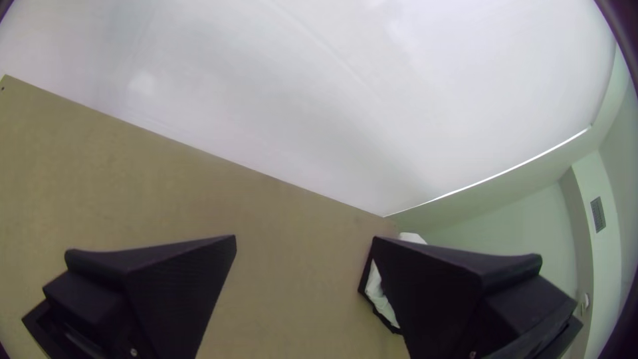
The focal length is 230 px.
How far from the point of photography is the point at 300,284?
0.408 m

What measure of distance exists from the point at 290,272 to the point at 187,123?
0.371 m

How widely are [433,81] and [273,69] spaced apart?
0.323 metres

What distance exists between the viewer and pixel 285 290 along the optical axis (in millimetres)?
377

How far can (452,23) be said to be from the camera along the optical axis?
25.6cm

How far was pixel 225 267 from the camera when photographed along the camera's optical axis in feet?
0.314

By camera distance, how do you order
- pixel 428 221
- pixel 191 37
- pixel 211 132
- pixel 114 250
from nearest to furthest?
pixel 114 250 → pixel 191 37 → pixel 211 132 → pixel 428 221

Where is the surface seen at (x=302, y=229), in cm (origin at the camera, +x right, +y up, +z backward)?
(-0.2, -9.4, -46.5)

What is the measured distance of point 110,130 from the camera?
23.9 centimetres

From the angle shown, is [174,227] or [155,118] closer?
[174,227]

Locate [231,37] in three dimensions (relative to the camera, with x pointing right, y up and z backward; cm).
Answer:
(-11.0, 22.5, -28.9)

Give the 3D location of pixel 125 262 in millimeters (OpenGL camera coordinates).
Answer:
(-45, -20, -43)

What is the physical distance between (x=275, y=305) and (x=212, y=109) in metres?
0.387

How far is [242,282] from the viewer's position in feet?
1.064

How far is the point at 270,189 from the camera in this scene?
44.0 cm

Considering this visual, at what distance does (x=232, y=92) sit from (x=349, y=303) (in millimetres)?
529

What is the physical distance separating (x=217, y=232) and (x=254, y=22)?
0.322m

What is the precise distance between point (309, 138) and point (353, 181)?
290 mm

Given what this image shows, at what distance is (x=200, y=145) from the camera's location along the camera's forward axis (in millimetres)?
506

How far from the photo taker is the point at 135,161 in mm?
262

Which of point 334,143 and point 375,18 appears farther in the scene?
point 334,143

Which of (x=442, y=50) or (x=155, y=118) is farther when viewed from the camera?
(x=155, y=118)

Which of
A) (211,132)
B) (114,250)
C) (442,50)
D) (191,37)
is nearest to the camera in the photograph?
(114,250)
